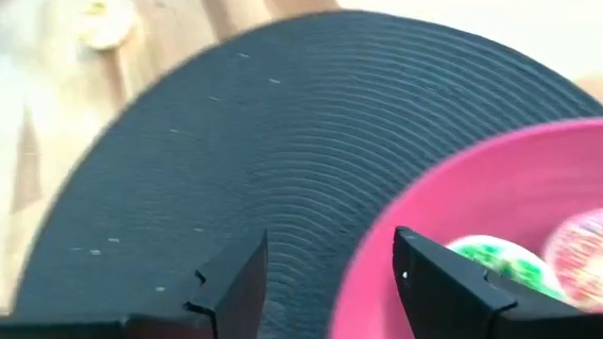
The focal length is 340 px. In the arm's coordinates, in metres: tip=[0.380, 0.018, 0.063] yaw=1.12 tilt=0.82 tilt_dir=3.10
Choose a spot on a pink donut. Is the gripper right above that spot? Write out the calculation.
Pink donut: at (590, 243)
Spot straight below the gripper: (361, 257)
Gap right in the picture ≈ 0.078 m
Gap up in the picture ≈ 0.001 m
Picture right, in the arm's axes = (cos(yaw), sin(yaw)) = (cos(1.12), sin(1.12)) = (0.436, 0.900)
Picture up, in the arm's axes = (-sin(yaw), cos(yaw)) = (-0.900, 0.436)
Move = gap right × picture right + gap up × picture up = 0.078 × (0.436, 0.900) + 0.001 × (-0.900, 0.436) = (0.033, 0.071) m
Target = tip + move = (0.380, 0.018) + (0.033, 0.071) = (0.413, 0.089) m
Length of the move = √(0.033² + 0.071²) = 0.078 m
Lined up (within 0.02 m)? 0.078 ≥ 0.02, so no
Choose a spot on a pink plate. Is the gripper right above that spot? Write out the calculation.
Pink plate: at (551, 171)
Spot straight below the gripper: (361, 257)
Gap right in the picture ≈ 0.074 m
Gap up in the picture ≈ 0.030 m
Picture right, in the arm's axes = (cos(yaw), sin(yaw)) = (cos(1.12), sin(1.12)) = (0.436, 0.900)
Picture up, in the arm's axes = (-sin(yaw), cos(yaw)) = (-0.900, 0.436)
Move = gap right × picture right + gap up × picture up = 0.074 × (0.436, 0.900) + 0.030 × (-0.900, 0.436) = (0.005, 0.080) m
Target = tip + move = (0.380, 0.018) + (0.005, 0.080) = (0.385, 0.098) m
Length of the move = √(0.005² + 0.080²) = 0.080 m
Lined up (within 0.02 m)? 0.080 ≥ 0.02, so no
